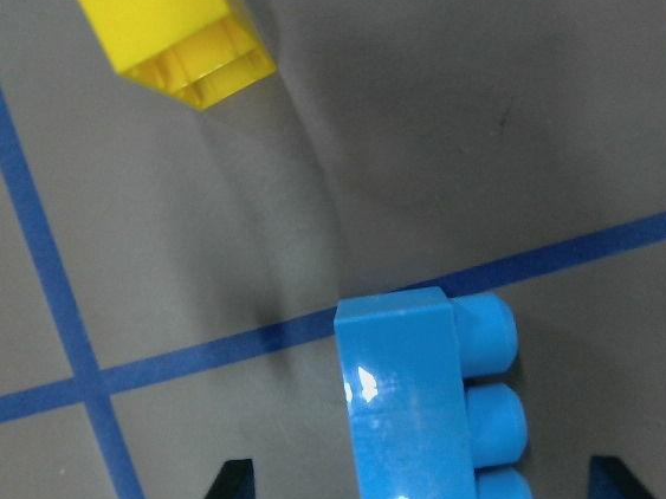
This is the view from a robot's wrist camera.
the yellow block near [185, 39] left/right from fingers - Left: 6 cm
